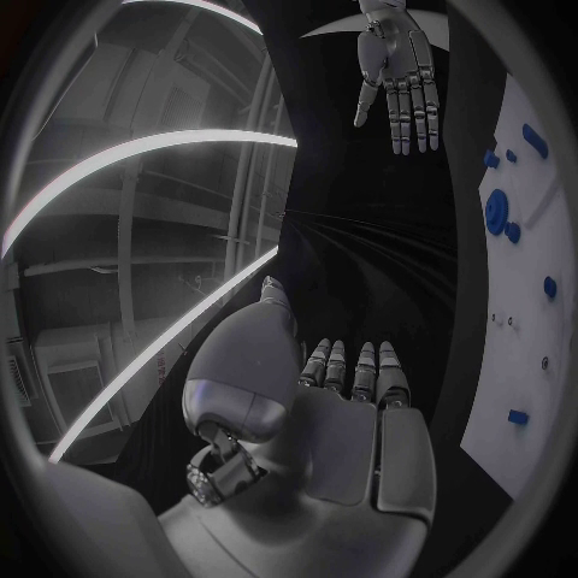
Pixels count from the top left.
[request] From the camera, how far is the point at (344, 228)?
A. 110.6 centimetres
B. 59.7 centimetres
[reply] A
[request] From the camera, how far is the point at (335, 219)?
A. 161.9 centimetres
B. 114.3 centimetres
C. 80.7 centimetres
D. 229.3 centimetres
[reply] B
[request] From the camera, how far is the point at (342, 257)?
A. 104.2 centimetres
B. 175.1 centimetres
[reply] A
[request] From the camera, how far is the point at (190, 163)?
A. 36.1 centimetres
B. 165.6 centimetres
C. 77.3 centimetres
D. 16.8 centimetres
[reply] B
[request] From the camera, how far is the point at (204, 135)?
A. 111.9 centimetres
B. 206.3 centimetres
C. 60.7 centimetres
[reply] A
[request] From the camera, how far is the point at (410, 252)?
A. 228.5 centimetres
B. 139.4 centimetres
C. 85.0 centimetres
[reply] C
